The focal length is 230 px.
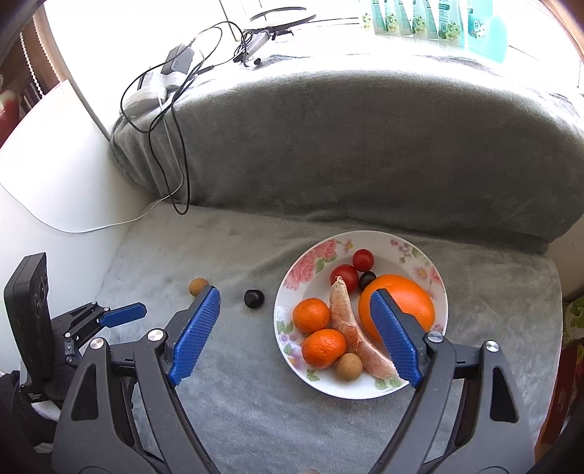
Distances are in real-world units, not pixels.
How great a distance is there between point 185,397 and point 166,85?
18.93 inches

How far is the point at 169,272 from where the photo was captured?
331mm

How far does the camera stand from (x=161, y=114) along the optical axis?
251 mm

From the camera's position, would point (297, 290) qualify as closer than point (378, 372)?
No

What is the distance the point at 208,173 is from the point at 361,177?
238 mm

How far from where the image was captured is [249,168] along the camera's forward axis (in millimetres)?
297

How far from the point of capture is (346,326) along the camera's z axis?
0.631 ft

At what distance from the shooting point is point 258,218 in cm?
34.4

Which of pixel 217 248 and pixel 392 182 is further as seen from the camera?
pixel 217 248

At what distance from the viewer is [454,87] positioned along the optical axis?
122mm

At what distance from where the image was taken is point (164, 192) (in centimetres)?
44.1

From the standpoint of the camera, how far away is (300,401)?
18.6cm

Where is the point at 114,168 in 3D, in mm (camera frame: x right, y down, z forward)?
(-405, -139, 378)

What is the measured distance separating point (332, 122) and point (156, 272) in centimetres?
36.0

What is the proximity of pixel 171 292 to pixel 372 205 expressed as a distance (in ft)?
1.061

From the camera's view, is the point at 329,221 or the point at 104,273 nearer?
the point at 329,221

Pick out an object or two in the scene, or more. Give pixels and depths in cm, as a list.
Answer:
- floral plate [310, 259]: 25.3 cm

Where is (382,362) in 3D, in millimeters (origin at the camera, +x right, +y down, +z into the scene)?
(78, 116, 160)
